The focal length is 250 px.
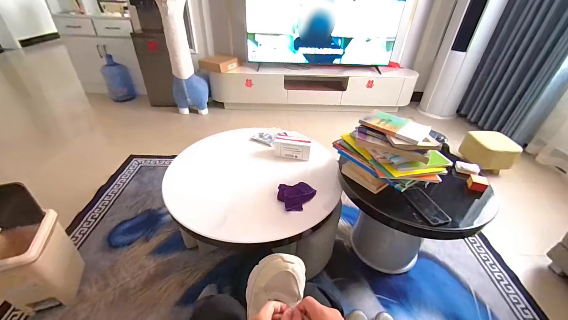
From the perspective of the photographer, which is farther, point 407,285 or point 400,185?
point 407,285

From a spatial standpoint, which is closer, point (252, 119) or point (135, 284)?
point (135, 284)

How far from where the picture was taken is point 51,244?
3.124 feet

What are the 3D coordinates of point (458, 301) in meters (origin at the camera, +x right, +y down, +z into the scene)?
(0.776, 0.626, 1.099)

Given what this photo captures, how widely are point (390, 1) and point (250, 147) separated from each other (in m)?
1.88

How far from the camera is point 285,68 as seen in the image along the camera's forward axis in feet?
8.36

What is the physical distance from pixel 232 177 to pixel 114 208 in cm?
85.1

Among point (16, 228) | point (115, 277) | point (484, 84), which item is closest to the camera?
point (16, 228)

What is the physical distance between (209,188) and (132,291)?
1.828 ft

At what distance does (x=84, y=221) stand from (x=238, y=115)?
1.66 metres

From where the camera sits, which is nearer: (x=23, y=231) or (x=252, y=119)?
(x=23, y=231)

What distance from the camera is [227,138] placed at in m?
1.36

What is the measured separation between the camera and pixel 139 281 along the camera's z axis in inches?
43.60

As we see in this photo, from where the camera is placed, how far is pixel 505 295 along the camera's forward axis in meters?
1.14

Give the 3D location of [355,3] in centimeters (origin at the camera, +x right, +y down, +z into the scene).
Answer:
(62.7, -136.1, 215.7)

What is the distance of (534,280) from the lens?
1.27 m

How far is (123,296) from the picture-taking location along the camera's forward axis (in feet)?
3.42

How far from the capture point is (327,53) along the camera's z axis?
242.0 centimetres

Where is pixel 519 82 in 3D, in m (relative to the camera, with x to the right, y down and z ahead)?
(1.820, -0.596, 1.910)

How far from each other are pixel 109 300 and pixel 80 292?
13.6 centimetres

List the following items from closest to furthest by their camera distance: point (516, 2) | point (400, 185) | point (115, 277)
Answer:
point (400, 185)
point (115, 277)
point (516, 2)

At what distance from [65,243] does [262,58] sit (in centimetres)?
207.8

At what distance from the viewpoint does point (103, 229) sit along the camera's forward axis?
53.17 inches
